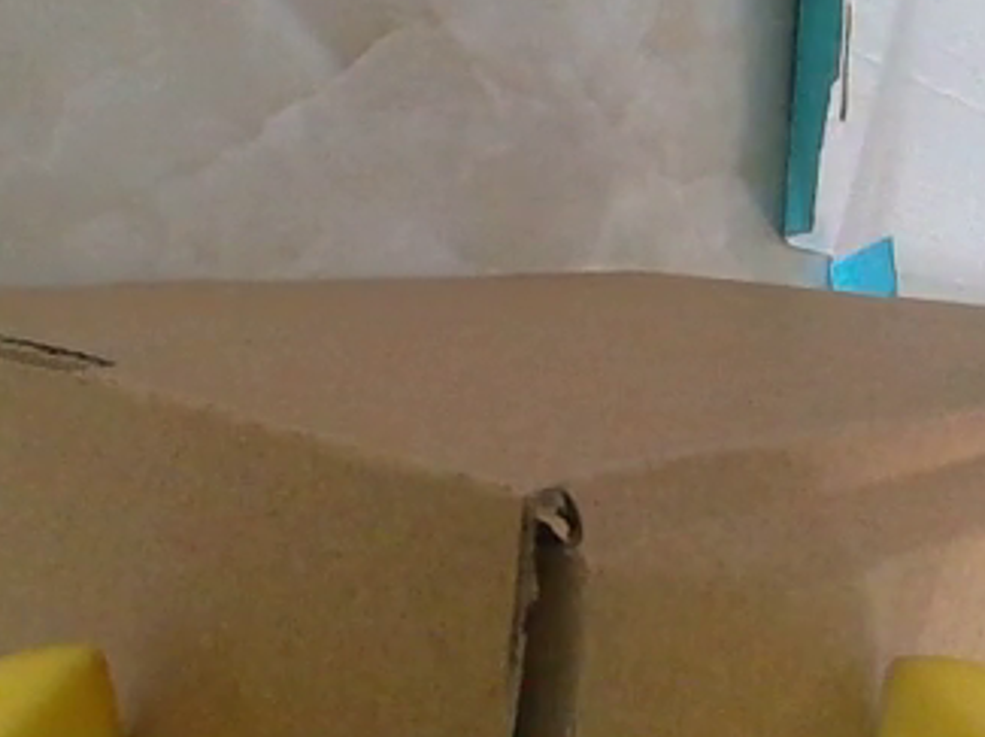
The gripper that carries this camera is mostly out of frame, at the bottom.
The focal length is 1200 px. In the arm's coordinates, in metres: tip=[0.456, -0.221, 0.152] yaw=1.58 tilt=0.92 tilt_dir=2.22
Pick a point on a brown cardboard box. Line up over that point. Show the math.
Brown cardboard box: at (562, 562)
Spot straight below the gripper: (496, 712)
Offset right in the picture ~ -0.016 m (as if seen from straight overhead; perspective puts the point's pixel right of the landing spot)
Offset up in the picture ~ 0.017 m
Picture right, in the arm's axes = (cos(yaw), sin(yaw)) = (cos(1.58), sin(1.58)) = (-0.009, 1.000)
Picture up, in the arm's axes = (-sin(yaw), cos(yaw)) = (-1.000, -0.009)
Move = offset right * picture right + offset up * picture up = -0.016 * (-0.009, 1.000) + 0.017 * (-1.000, -0.009) = (-0.017, -0.016) m
Target = tip + move = (0.456, -0.221) + (-0.017, -0.016) = (0.439, -0.237) m
Distance to move = sqrt((-0.017)**2 + (-0.016)**2) = 0.023 m
Lined up to begin with (within 0.02 m)? 0.023 >= 0.02, so no
